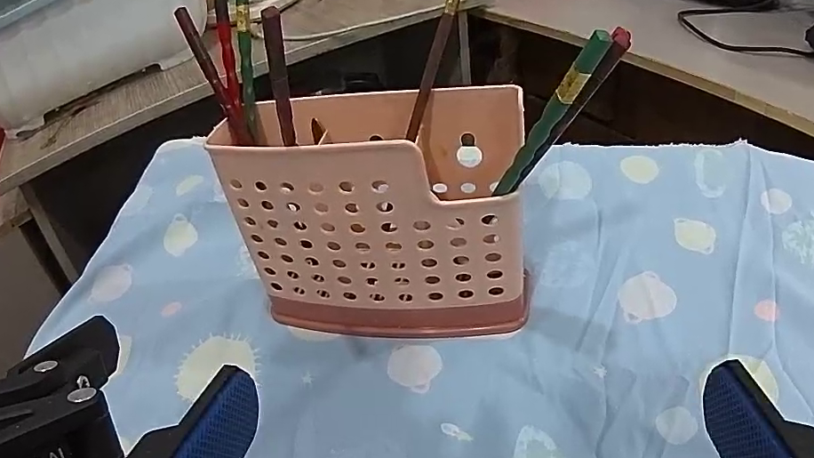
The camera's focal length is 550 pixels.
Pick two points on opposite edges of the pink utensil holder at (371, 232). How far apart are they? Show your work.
True size ≈ 16.1 cm
Opposite edges: (362, 93), (375, 335)
Size in pixels = sqrt((375 - 362)^2 + (335 - 93)^2) = 242 px
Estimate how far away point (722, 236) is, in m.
0.407
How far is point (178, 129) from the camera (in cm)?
69.1
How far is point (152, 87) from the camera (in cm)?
65.0
